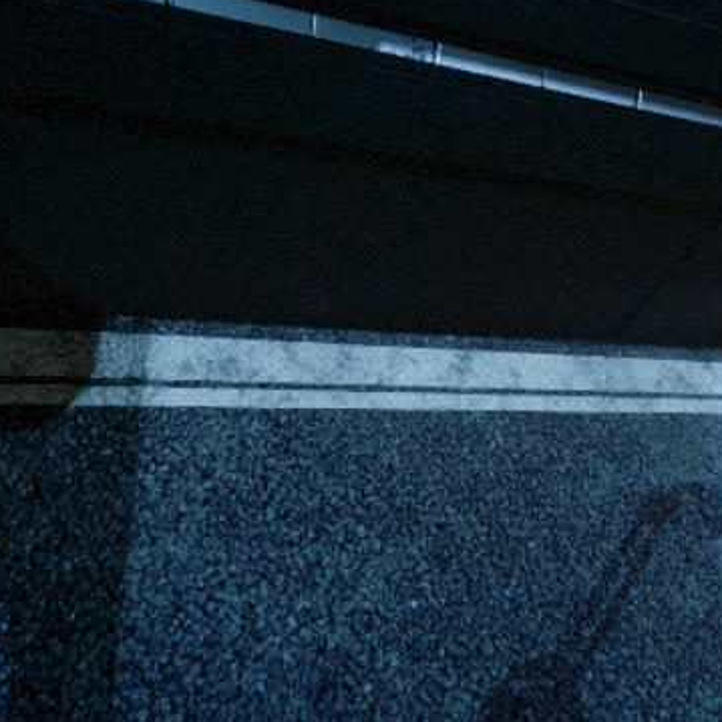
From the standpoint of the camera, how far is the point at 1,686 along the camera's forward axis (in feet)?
13.9

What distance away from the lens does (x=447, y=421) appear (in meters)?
6.02

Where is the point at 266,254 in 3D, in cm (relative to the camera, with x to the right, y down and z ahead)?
(-75, -89, 532)

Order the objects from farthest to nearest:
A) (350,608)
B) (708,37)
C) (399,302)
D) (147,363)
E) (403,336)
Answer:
(403,336), (399,302), (147,363), (350,608), (708,37)

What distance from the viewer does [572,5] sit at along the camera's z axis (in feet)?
11.5

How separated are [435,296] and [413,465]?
1.57 m

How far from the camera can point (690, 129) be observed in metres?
4.34

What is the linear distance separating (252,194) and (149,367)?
70.9 inches

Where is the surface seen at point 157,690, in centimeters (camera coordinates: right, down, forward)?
(-124, 204, 438)

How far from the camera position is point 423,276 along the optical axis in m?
5.76

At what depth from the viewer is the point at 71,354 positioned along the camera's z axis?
5512mm

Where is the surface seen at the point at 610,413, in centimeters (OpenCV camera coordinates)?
(263, 53, 657)

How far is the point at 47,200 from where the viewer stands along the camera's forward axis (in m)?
4.65

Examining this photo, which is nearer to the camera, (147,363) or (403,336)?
(147,363)

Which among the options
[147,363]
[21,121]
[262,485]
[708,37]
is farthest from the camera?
[147,363]

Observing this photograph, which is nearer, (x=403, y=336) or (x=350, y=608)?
(x=350, y=608)

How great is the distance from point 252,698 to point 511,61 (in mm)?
4427

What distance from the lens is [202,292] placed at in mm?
5638

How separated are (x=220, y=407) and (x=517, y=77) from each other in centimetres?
348

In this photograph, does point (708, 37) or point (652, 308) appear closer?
point (708, 37)

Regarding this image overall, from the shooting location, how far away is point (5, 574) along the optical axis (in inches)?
179

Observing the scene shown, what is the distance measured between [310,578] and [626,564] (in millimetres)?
2801

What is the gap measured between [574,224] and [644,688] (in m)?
3.79
